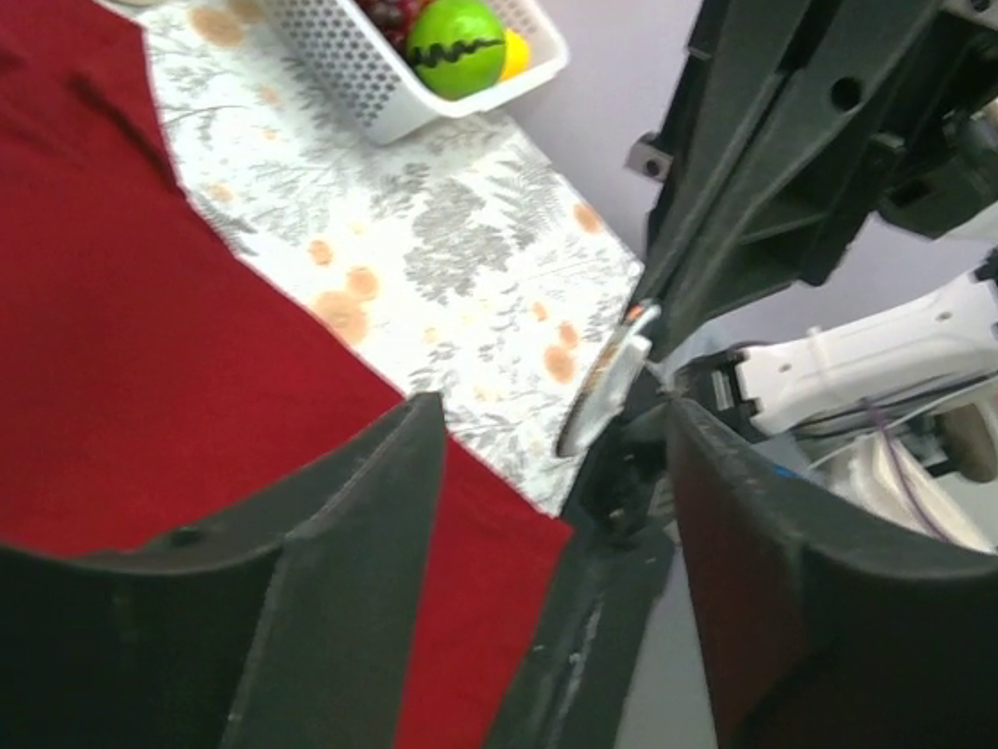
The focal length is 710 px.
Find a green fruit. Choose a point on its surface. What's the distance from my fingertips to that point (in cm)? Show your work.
Where the fingertips would meet: at (552, 410), depth: about 14.9 cm
Green fruit: at (455, 45), depth: about 56.2 cm
Ahead = object depth - fingertip depth = 56.2 - 14.9 = 41.3 cm
Right of the fingertips: about -8.2 cm
Down from the fingertips: about -24.2 cm
Total distance = sqrt(ahead^2 + right^2 + down^2) = sqrt(41.3^2 + (-8.2)^2 + (-24.2)^2) = 48.6 cm
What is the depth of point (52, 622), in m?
0.041
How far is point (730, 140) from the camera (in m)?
0.178
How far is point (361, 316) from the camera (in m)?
0.534
